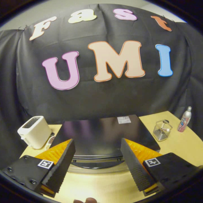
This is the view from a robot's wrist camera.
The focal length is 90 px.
[request] Estimate depth: the toaster oven located at <102, 129>. In m, please. Roughly is fine. Answer in a sentence.
[reply] Its depth is about 0.29 meters.
[request] Tell me how far it is between the spot at pixel <134, 65> and the white slot toaster located at <34, 131>. In m, please. Roughly is fine. Tell me briefly.
[reply] Around 0.74 meters.
[request] Let me know the depth of the white slot toaster located at <34, 131>. In m, please. Roughly is fine. Answer in a sentence.
[reply] That's 0.36 meters.
[request] Would the spot at pixel <41, 105> be more than 0.3 meters from the camera in this shot?
[reply] yes
[request] camera to the spot at pixel <140, 68> distance pls
In m, please. Roughly is fine. Tell me briefly.
[reply] Somewhere near 0.54 meters.
[request] I need the actual distance from the spot at pixel <140, 68> to the toaster oven located at <102, 129>, not the on-screen one. In m, please. Roughly is fine. Tell me briefly.
[reply] Just about 0.51 meters.
[request] Say the depth of the spot at pixel <148, 135>. In m, please. Roughly is fine. Answer in a sentence.
[reply] I'd say 0.23 meters.
[request] Give the depth of the spot at pixel <134, 65> relative to the camera. In m, please. Roughly is fine. Tell me briefly.
[reply] Depth: 0.53 meters.
